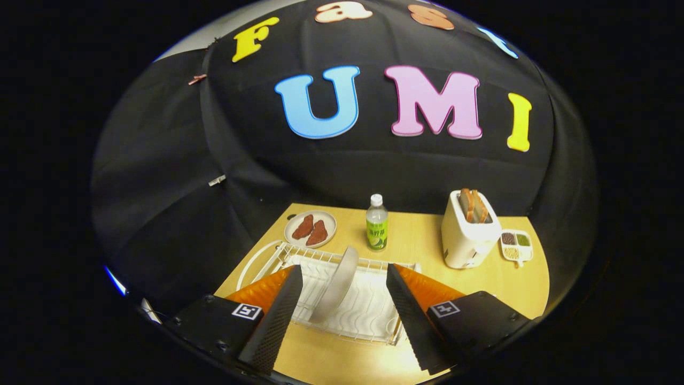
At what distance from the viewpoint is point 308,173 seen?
2.488 ft

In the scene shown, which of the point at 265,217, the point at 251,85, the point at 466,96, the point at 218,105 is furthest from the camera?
the point at 265,217

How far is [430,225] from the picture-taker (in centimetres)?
58.4

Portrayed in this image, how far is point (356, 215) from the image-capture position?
713 mm

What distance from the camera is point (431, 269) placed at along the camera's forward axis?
41.9cm

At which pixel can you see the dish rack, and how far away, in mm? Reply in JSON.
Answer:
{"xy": [352, 315], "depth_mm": 325}

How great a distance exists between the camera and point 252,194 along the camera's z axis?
3.006 ft

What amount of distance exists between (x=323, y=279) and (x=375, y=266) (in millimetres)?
152

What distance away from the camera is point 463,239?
0.344 metres

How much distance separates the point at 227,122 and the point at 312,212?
0.706 m

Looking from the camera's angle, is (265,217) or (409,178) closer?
(409,178)

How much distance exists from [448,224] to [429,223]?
124 mm

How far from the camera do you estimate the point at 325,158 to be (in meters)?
0.688

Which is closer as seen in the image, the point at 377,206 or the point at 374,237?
the point at 377,206

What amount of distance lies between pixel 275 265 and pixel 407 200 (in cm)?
58.0

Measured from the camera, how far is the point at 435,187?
635 millimetres

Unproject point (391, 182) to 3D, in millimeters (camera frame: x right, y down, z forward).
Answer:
(180, -80, 676)

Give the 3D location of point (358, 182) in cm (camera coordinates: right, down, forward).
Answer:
(4.8, -8.0, 71.9)
